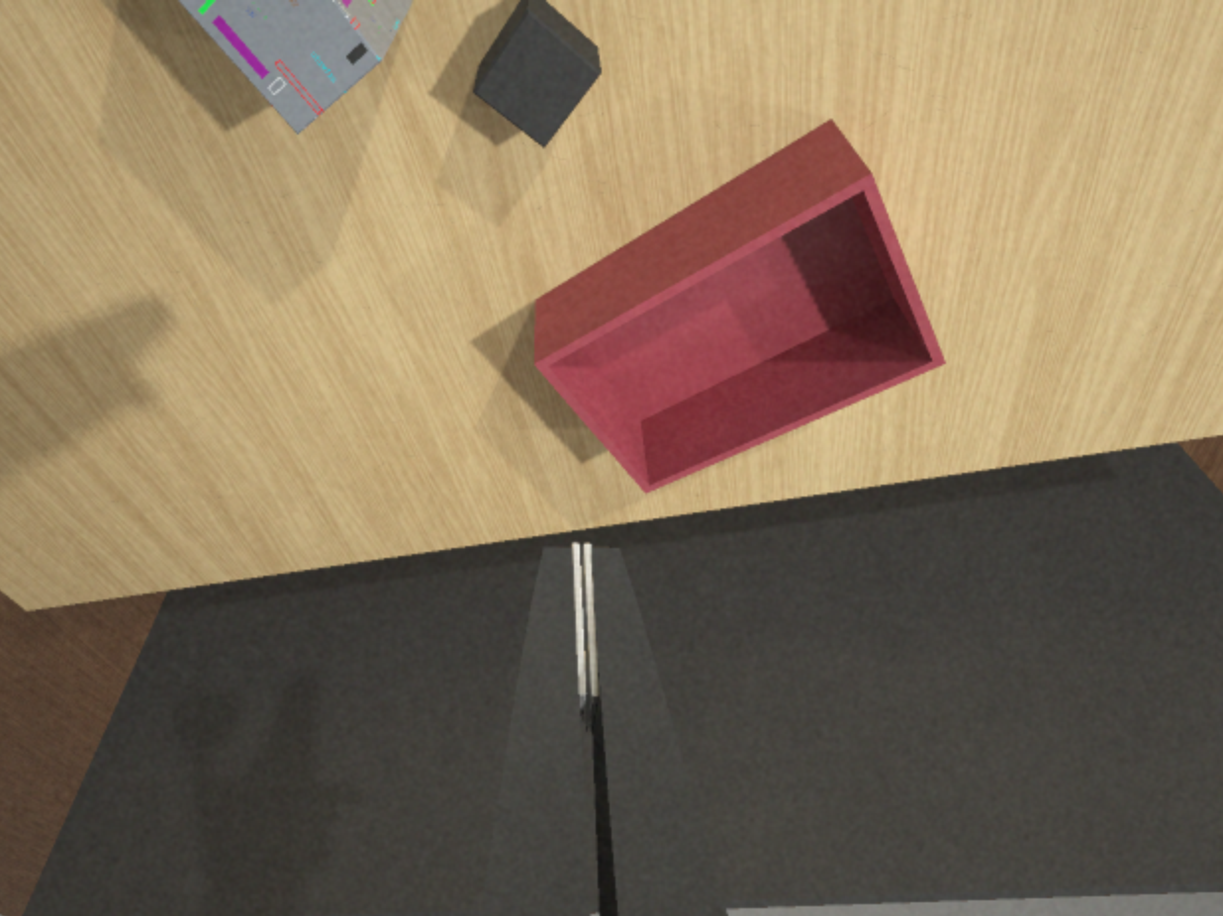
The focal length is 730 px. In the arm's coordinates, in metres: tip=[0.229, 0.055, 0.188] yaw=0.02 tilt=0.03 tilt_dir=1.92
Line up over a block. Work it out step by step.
Block: at (537, 70)
Where the gripper would land: (562, 96)
Error right in the picture: about -0.012 m
Error up in the picture: about 0.010 m
Picture right, in the arm's axes = (cos(yaw), sin(yaw)) = (cos(0.02), sin(0.02)) = (1.000, 0.020)
Picture up, in the arm's axes = (-sin(yaw), cos(yaw)) = (-0.020, 1.000)
Move = error right * picture right + error up * picture up = -0.012 * (1.000, 0.020) + 0.010 * (-0.020, 1.000) = (-0.012, 0.010) m
Goal = tip + move = (0.229, 0.055) + (-0.012, 0.010) = (0.217, 0.065) m
Length of the move = sqrt((-0.012)^2 + 0.010^2) = 0.016 m
Lined up already (within 0.02 m)? 0.016 < 0.02, so yes
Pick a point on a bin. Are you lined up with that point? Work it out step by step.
Bin: at (743, 321)
Where the gripper would land: (562, 96)
Error right in the picture: about 0.116 m
Error up in the picture: about -0.141 m
Picture right, in the arm's axes = (cos(yaw), sin(yaw)) = (cos(0.02), sin(0.02)) = (1.000, 0.020)
Picture up, in the arm's axes = (-sin(yaw), cos(yaw)) = (-0.020, 1.000)
Move = error right * picture right + error up * picture up = 0.116 * (1.000, 0.020) + (-0.141) * (-0.020, 1.000) = (0.119, -0.139) m
Goal = tip + move = (0.229, 0.055) + (0.119, -0.139) = (0.348, -0.084) m
Length of the move = sqrt(0.119^2 + (-0.139)^2) = 0.183 m
Lined up (within 0.02 m)? 0.183 >= 0.02, so no
